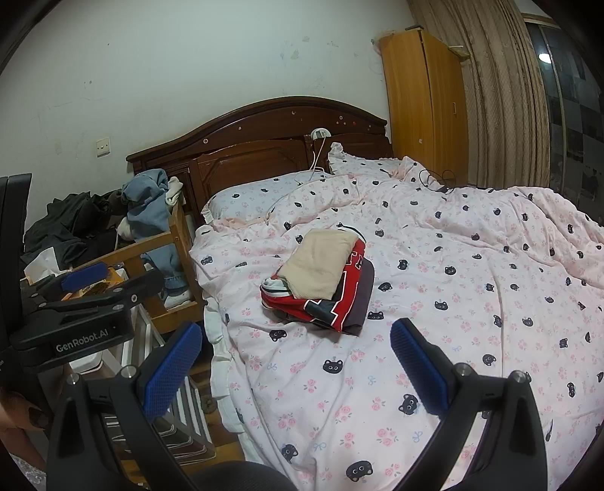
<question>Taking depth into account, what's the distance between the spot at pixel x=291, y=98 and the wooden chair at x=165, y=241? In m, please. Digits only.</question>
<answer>1.137</answer>
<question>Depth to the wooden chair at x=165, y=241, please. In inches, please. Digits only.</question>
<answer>22.6</answer>
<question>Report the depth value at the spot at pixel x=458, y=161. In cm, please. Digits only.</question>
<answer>150.7</answer>
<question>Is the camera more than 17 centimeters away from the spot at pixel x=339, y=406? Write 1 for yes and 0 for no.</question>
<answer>1</answer>
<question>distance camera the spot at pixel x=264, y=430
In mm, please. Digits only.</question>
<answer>300</answer>
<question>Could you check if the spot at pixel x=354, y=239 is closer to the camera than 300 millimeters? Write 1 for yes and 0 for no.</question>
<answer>0</answer>
